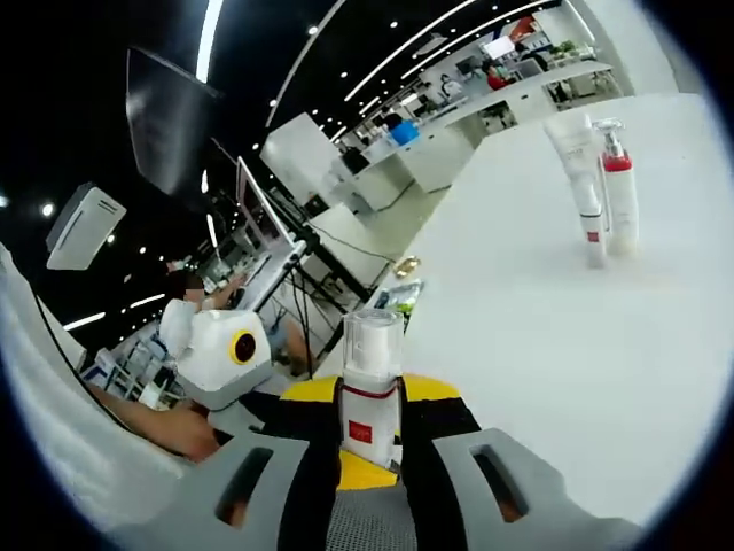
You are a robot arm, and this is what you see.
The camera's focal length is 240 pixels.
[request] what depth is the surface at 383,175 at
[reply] Roughly 360.7 centimetres.
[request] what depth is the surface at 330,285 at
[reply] Roughly 216.6 centimetres.
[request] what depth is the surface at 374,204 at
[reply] Roughly 393.0 centimetres.
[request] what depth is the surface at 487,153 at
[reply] Roughly 74.0 centimetres.
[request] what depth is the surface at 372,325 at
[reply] Roughly 9.9 centimetres.
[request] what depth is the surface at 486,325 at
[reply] Roughly 28.7 centimetres.
